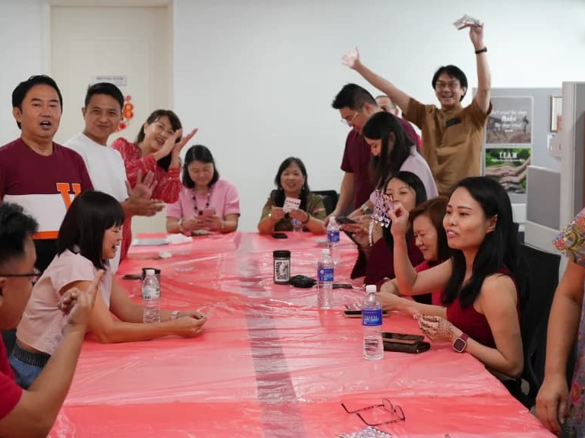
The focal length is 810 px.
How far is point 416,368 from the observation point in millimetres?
2313

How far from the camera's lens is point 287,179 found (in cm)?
514

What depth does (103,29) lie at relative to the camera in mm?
7281

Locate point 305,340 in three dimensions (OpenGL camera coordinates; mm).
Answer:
(42, -398, -2632)

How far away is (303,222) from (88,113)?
1.74 metres

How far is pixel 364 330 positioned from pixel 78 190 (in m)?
1.21

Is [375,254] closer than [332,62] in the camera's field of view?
Yes

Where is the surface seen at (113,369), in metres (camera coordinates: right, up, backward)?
(-0.52, -0.43, -2.31)

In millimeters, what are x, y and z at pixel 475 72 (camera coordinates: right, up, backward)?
(1679, 1345, -7442)

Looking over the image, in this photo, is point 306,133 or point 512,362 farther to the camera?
point 306,133

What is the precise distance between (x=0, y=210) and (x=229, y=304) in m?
1.71

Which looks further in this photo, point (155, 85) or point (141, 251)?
point (155, 85)

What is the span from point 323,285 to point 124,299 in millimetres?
763

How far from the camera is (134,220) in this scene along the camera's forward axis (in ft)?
24.6

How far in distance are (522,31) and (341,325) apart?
5.48 metres

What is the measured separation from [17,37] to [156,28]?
1.24 m

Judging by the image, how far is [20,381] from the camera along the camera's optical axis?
7.78 ft

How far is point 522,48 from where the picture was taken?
7.51 m

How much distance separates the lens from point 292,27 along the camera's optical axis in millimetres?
7327

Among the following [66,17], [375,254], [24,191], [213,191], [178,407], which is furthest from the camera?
[66,17]

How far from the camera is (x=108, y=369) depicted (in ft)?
7.56

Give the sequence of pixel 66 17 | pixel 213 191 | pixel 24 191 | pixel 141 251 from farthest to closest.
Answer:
pixel 66 17 > pixel 213 191 > pixel 141 251 > pixel 24 191

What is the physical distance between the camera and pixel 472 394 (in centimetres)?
211
